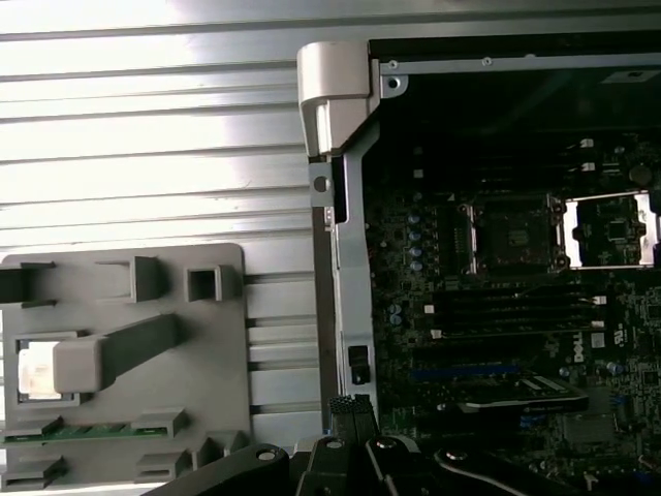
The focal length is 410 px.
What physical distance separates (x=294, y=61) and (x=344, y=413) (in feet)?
1.110

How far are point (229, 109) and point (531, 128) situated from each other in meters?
0.271

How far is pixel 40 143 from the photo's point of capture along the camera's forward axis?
0.379 metres

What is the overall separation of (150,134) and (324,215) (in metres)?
0.182

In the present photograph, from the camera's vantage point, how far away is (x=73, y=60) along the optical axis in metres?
0.382

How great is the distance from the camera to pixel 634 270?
0.363 m

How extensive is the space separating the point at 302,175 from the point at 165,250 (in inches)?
5.62

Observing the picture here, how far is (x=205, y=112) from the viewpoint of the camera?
0.382 meters

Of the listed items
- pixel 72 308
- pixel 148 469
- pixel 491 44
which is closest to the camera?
pixel 491 44

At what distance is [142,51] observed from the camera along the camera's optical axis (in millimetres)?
383

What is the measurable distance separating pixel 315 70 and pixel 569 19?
1.061 feet

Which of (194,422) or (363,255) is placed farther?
(194,422)

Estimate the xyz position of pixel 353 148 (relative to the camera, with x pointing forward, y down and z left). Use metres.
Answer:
(0.226, -0.057, -0.014)

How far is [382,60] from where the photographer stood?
0.699ft

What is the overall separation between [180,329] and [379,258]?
190mm

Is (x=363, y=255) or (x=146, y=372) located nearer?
(x=363, y=255)

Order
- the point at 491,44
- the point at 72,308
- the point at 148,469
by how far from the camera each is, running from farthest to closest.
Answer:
the point at 72,308 → the point at 148,469 → the point at 491,44

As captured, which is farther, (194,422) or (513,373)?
(194,422)

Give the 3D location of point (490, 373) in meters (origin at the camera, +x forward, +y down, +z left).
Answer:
(0.349, 0.104, -0.138)

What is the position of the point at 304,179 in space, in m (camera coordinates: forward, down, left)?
(0.382, -0.068, 0.023)

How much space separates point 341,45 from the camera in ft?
0.693

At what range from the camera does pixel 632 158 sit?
36.5cm

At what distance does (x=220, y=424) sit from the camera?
36.8cm
